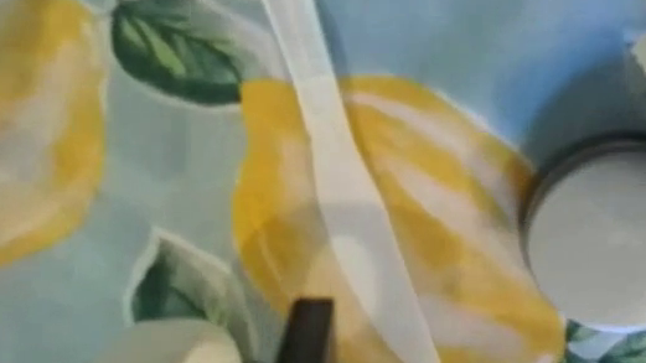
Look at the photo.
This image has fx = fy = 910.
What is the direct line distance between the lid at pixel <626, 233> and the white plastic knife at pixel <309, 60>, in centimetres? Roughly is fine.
8
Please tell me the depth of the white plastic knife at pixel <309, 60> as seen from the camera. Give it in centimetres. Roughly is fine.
19
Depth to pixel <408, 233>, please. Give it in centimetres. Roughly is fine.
21
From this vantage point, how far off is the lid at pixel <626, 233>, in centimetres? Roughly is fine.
19
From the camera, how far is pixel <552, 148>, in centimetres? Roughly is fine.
19
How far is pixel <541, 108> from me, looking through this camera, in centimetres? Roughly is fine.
19
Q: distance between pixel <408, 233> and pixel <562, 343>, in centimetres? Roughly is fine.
5
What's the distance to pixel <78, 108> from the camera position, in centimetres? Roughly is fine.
21
